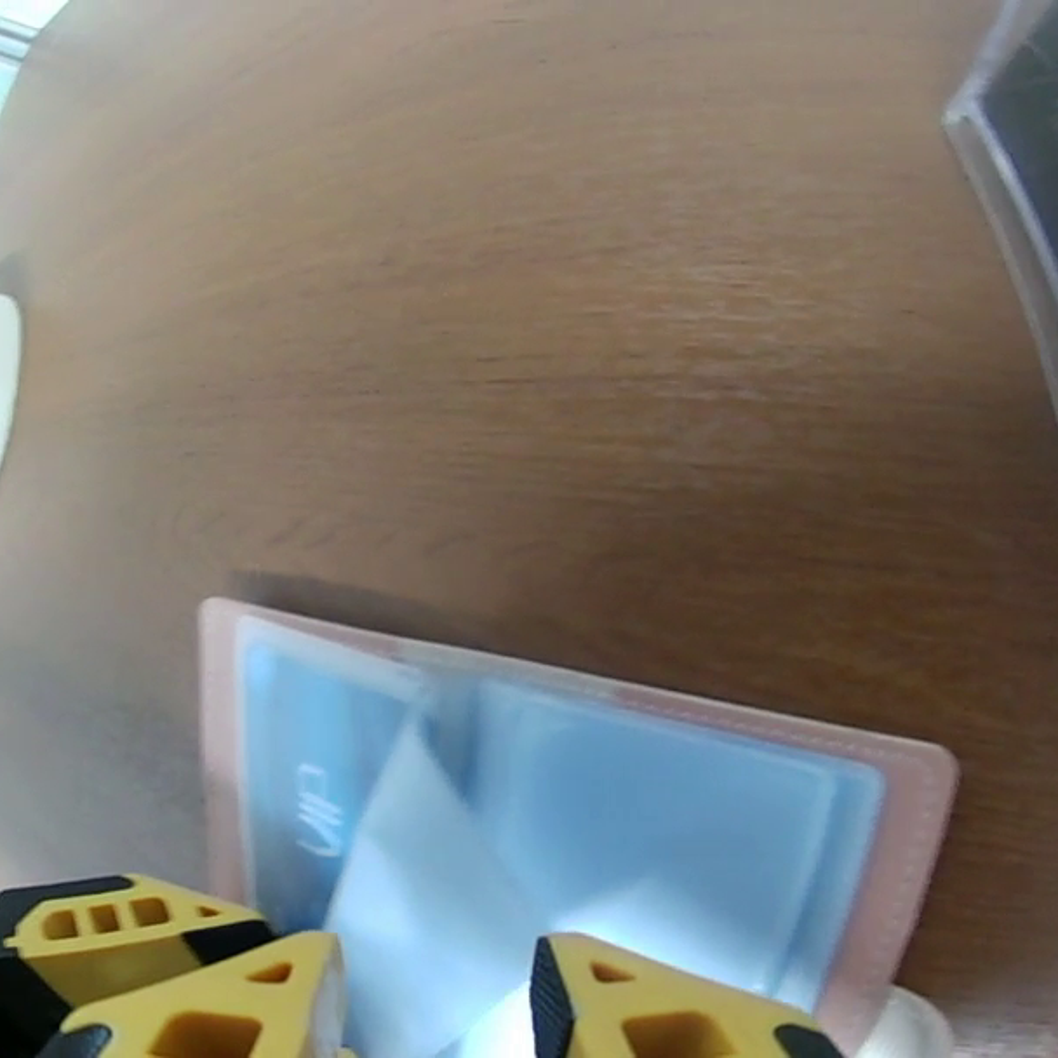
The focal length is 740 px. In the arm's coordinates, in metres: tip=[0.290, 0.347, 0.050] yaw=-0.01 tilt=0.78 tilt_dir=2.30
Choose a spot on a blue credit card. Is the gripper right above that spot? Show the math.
Blue credit card: pixel (324, 721)
Spot straight below the gripper: (593, 869)
Error right in the image ~ -0.062 m
Error up in the image ~ 0.022 m
Image right, in the arm's axes = (cos(yaw), sin(yaw)) = (cos(-0.01), sin(-0.01)) = (1.000, -0.010)
Image up, in the arm's axes = (-sin(yaw), cos(yaw)) = (0.010, 1.000)
Move = error right * image right + error up * image up = -0.062 * (1.000, -0.010) + 0.022 * (0.010, 1.000) = (-0.062, 0.023) m
Goal = tip + move = (0.290, 0.347) + (-0.062, 0.023) = (0.228, 0.370) m
Length of the move = sqrt((-0.062)**2 + 0.023**2) = 0.066 m
Lined up (within 0.02 m)? 0.066 >= 0.02, so no
